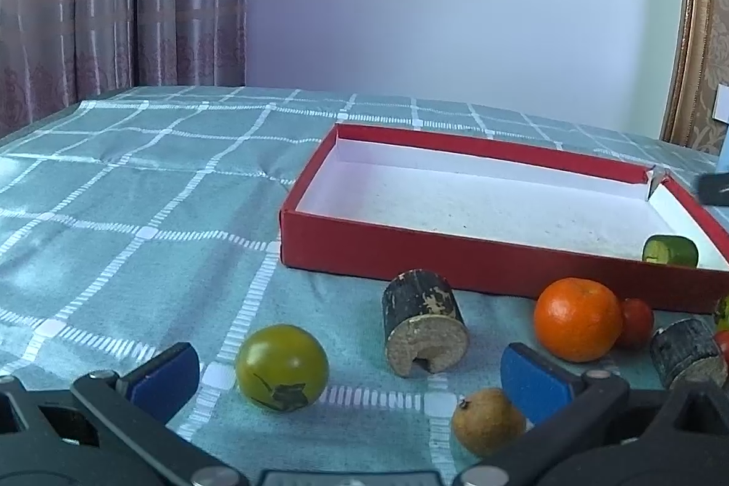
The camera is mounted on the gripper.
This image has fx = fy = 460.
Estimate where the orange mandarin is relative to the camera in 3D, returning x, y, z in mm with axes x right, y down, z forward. (101, 36, 184)
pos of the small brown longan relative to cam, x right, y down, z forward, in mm (46, 62, 140)
